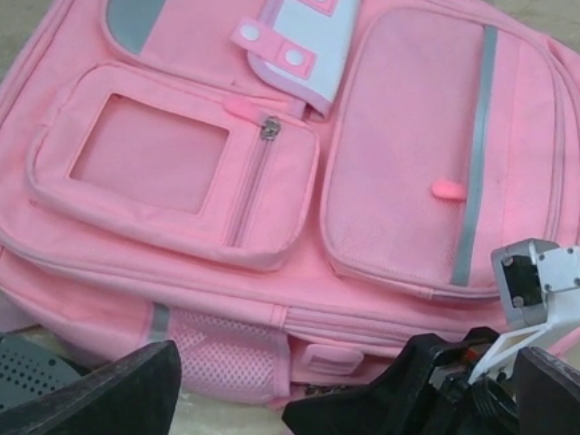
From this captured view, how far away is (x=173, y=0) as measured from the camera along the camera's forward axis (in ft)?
1.360

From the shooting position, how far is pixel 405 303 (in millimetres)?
335

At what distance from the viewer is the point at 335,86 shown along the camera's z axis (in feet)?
1.325

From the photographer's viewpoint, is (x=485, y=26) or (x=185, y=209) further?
(x=485, y=26)

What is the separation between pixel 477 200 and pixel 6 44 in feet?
1.266

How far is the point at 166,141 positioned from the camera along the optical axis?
368 mm

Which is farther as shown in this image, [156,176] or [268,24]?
[268,24]

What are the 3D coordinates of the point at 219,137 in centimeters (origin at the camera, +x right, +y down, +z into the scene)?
(-4.2, -4.9, 37.3)

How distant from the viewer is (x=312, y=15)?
0.421 m

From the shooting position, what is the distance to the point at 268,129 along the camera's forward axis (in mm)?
376

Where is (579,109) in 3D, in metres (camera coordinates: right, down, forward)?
(0.206, -0.078, 0.393)

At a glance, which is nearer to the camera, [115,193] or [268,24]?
[115,193]

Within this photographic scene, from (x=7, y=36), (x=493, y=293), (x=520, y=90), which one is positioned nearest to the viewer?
(x=493, y=293)

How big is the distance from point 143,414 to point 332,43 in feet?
1.107

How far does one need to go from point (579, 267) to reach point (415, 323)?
0.364ft

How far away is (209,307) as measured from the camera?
0.326 metres

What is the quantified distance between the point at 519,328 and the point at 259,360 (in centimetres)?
15.7

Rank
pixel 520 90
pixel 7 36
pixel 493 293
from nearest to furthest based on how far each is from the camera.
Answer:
pixel 493 293, pixel 520 90, pixel 7 36

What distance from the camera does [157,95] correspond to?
1.252 ft

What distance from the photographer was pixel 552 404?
107 mm

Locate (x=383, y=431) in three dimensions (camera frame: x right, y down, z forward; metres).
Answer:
(0.047, 0.107, 0.277)

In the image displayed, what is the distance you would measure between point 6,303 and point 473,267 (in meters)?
0.305

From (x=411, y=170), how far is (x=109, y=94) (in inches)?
7.54
